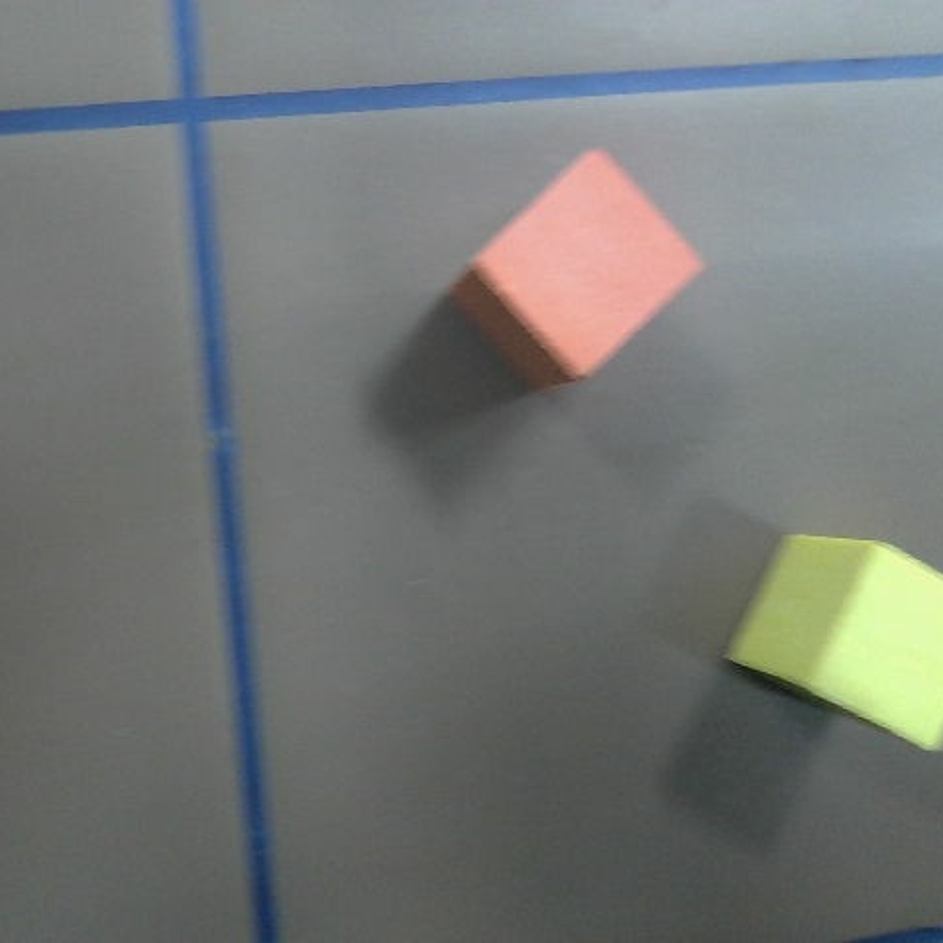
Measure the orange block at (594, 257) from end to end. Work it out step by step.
Real span: about 7.9 cm
Edges: (497, 348), (651, 205)
Span in the image = sqrt((651 - 497)^2 + (348 - 205)^2) = 210 px
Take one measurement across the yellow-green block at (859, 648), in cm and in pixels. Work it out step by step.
Real span: about 6.4 cm
Edges: (835, 703), (903, 552)
Span in the image = sqrt((903 - 835)^2 + (703 - 552)^2) = 166 px
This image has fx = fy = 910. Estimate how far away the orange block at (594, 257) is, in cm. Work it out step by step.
Distance = focal length * real span / span in the image = 910 * 7.9 / 210 = 34.2 cm
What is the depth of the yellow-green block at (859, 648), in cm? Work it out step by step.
Distance = focal length * real span / span in the image = 910 * 6.4 / 166 = 35.1 cm
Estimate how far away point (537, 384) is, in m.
0.377
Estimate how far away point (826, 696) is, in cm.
34.4
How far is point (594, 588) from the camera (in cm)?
39.4
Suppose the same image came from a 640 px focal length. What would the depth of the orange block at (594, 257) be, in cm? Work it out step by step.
Distance = focal length * real span / span in the image = 640 * 7.9 / 210 = 24.1 cm
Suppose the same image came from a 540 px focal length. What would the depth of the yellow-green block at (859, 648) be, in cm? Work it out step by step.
Distance = focal length * real span / span in the image = 540 * 6.4 / 166 = 20.8 cm
